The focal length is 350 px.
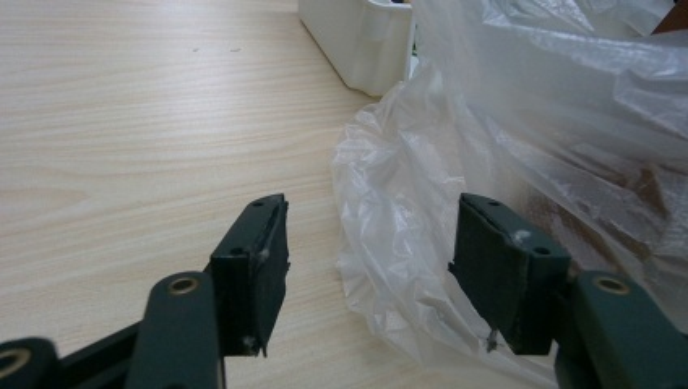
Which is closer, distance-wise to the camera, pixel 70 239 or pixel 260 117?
pixel 70 239

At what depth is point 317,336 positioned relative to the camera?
0.158 metres

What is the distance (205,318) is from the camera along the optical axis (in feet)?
0.187

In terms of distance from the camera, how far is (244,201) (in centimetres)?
20.1

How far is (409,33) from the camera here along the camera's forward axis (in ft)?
0.811

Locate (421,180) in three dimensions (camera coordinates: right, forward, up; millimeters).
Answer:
(41, 183, 7)

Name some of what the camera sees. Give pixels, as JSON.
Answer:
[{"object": "clear plastic bag", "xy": [502, 138]}]

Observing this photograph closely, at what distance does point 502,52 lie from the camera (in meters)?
0.090

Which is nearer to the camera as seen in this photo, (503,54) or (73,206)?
(503,54)

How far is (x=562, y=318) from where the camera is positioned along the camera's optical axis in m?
0.067

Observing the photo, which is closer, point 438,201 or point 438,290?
point 438,290

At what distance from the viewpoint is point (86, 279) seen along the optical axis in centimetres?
15.5

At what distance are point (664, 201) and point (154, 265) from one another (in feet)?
0.620

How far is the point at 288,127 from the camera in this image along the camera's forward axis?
0.833 ft

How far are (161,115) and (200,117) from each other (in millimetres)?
25

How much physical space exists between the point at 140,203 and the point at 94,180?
3.0cm

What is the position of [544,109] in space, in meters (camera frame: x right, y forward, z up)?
(0.052, 0.090, 0.022)

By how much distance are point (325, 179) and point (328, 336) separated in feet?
0.327
